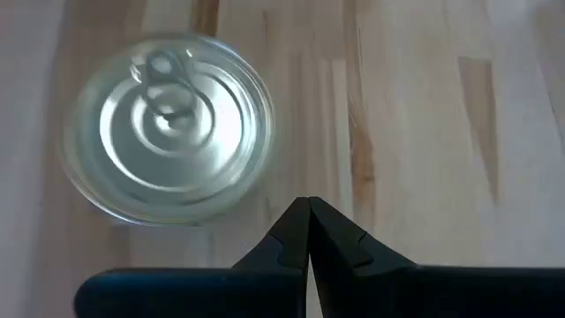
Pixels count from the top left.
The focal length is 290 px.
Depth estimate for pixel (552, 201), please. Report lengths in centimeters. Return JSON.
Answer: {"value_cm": 20.5}
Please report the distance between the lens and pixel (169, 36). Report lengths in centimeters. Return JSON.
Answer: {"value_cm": 17.6}
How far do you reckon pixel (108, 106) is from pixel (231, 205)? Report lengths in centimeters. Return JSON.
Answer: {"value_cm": 8.8}
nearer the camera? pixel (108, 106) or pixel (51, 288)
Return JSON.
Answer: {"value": "pixel (51, 288)"}
